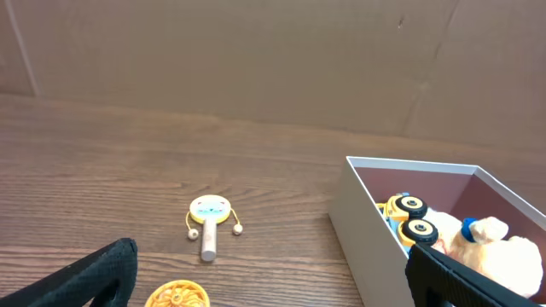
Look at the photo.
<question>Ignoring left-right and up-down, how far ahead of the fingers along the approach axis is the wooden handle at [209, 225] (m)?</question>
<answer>0.174 meters.</answer>
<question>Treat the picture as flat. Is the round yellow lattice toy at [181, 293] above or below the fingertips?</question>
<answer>Below.</answer>
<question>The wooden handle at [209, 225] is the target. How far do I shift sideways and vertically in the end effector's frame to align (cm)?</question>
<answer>7.3 centimeters to the left, 13.7 centimeters down.</answer>
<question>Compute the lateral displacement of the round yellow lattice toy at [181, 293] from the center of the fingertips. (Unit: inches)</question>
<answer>3.0 inches to the left.</answer>
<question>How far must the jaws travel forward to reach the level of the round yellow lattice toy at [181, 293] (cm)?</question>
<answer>8.3 centimeters.</answer>
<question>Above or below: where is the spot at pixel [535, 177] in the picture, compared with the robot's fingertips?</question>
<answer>Above.</answer>
